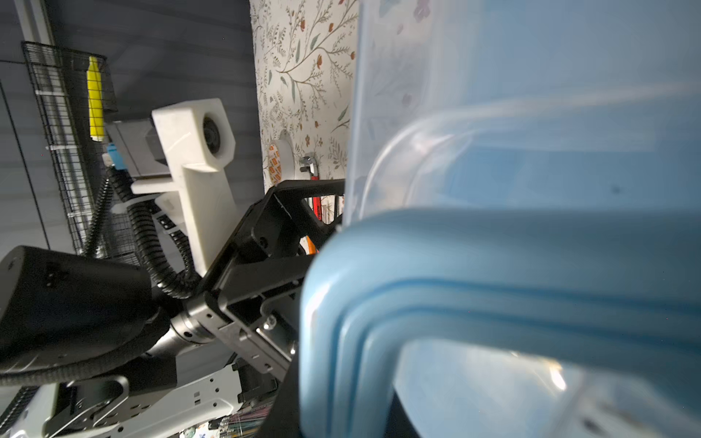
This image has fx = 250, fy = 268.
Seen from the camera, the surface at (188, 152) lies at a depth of 12 cm.
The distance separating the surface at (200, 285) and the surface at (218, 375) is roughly 38 cm.
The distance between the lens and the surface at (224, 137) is 14 cm.
